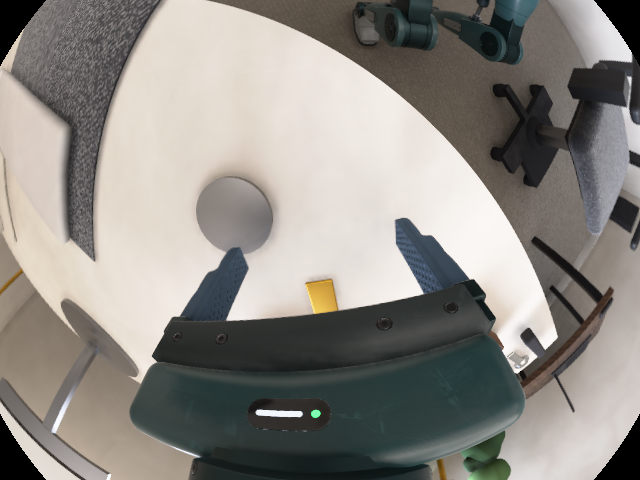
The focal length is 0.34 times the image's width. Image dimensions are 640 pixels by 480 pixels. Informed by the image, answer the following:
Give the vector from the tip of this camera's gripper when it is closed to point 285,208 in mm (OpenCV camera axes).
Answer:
(-25, -28, 16)

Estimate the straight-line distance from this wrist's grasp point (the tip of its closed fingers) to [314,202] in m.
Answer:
0.035

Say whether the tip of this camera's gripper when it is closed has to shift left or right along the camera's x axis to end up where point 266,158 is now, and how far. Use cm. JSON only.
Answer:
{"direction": "left", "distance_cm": 3.7}

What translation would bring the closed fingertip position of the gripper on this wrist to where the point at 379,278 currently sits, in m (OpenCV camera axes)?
(0.058, 0.033, 0.048)

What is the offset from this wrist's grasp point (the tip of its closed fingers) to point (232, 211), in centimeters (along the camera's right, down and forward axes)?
(-6.8, -2.6, 1.2)

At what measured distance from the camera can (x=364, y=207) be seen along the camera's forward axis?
168 millimetres

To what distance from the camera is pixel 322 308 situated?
215mm

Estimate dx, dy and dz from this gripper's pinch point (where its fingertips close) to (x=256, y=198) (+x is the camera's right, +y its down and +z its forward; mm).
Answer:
(-46, -35, 7)

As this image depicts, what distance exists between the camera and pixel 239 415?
37mm

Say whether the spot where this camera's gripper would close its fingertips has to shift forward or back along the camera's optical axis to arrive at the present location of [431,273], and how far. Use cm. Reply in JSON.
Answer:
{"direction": "back", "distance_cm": 6.3}

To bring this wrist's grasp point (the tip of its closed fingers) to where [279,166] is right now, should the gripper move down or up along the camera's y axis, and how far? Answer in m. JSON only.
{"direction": "up", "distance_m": 0.058}

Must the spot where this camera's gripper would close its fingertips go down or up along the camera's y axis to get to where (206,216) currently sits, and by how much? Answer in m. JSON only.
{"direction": "up", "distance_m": 0.023}

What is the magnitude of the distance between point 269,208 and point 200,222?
65 mm

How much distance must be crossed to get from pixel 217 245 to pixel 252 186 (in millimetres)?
65

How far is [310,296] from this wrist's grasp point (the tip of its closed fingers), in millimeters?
75

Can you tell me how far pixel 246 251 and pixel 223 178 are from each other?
0.213 ft

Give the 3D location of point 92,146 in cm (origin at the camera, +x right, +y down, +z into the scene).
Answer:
(-24.0, -9.9, 12.5)

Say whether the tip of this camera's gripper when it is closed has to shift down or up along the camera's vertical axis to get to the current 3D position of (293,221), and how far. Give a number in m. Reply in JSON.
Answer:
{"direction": "up", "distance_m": 0.019}

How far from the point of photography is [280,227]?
177 mm

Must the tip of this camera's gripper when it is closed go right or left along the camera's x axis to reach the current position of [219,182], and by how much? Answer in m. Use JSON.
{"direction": "left", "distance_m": 0.076}
